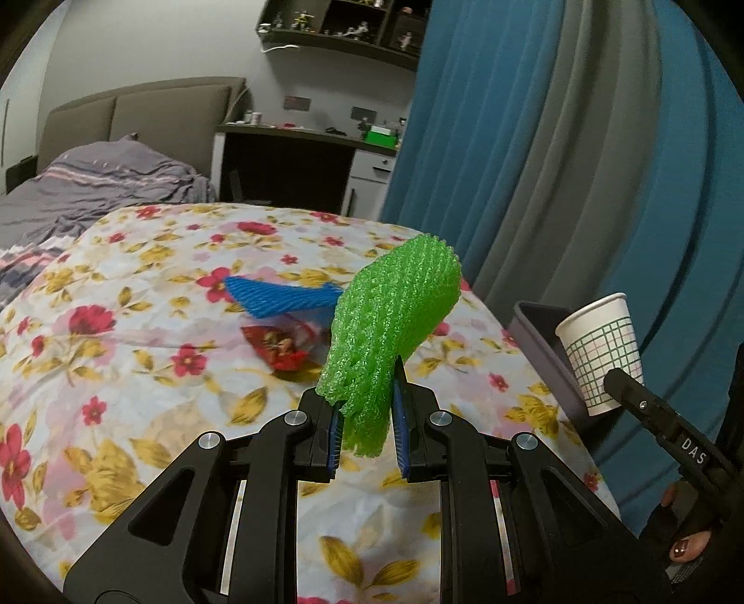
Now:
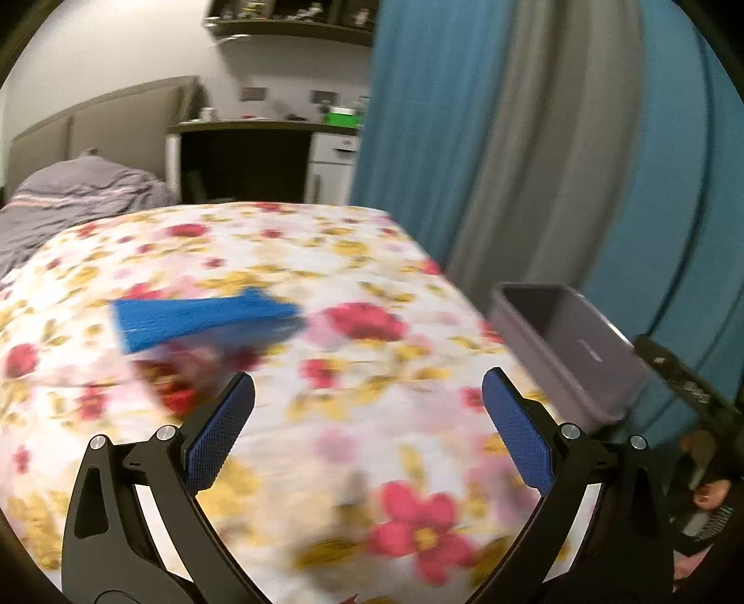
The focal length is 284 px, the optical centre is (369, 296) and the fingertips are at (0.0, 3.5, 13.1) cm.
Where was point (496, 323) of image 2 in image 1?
[513, 332]
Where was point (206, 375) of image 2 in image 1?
[308, 343]
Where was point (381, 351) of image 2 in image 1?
[431, 342]
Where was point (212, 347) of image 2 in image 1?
[316, 322]
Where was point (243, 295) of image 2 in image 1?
[327, 288]
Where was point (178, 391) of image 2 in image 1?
[289, 354]
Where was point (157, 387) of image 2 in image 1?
[271, 349]
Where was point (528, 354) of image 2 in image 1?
[539, 358]
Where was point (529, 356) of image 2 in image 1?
[539, 359]
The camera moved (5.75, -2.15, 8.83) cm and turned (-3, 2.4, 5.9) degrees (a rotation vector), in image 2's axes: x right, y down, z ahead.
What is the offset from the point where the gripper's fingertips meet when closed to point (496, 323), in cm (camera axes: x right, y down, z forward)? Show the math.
Match in image 1: (513, 332)
Lens distortion: too large to triangulate
Depth ~ 32.8 cm
Right of the camera ~ 15.9 cm
Down from the camera ~ 3.4 cm
Offset = (right, down, depth) - fingertips = (15.9, 3.4, 32.8) - (0.0, 3.5, 13.1) = (15.9, -0.1, 19.7) cm
Would the fingertips close on that exact spot? no
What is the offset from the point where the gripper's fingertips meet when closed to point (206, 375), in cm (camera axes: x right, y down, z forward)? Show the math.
Match in image 1: (308, 343)
Lens distortion: too large to triangulate
Depth ~ 18.0 cm
Right of the camera ~ -12.2 cm
Down from the camera ~ 5.9 cm
Offset = (right, down, depth) - fingertips = (-12.2, 5.9, 18.0) - (0.0, 3.5, 13.1) = (-12.2, 2.4, 4.9) cm
Would the fingertips close on that exact spot? no
